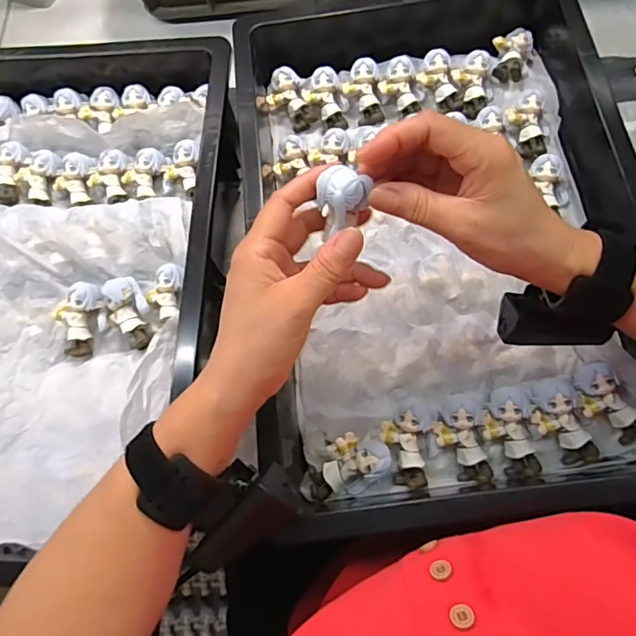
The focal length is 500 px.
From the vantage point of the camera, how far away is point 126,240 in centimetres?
43.5

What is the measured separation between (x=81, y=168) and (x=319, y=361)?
0.935 feet

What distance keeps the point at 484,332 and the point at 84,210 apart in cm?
35.7

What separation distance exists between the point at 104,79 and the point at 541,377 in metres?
0.494

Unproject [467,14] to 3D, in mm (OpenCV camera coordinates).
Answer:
(153, -312, 484)

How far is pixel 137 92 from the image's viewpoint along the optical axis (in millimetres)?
471

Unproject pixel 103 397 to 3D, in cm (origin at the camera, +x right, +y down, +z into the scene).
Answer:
(-17.5, 6.2, 42.7)

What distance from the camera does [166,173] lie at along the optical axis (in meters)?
0.462

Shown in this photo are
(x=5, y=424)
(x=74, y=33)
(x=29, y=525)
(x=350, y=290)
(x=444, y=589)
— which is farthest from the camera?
(x=74, y=33)

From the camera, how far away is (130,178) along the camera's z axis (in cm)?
46.1

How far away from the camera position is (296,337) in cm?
27.5

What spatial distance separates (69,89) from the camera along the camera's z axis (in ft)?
1.578

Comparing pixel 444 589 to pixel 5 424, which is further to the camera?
pixel 5 424

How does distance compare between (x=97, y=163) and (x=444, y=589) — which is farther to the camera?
(x=97, y=163)

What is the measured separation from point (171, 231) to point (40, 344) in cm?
14.9

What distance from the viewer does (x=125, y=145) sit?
0.469 meters

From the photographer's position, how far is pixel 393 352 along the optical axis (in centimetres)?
41.3

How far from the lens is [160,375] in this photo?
38.5 cm

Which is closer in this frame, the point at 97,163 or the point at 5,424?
the point at 5,424

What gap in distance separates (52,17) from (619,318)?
688 millimetres

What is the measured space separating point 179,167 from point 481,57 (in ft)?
0.979

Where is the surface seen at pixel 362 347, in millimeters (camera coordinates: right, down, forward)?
(36, 21, 405)

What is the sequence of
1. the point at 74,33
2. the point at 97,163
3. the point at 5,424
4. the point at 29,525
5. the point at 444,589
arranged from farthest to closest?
the point at 74,33
the point at 97,163
the point at 5,424
the point at 29,525
the point at 444,589
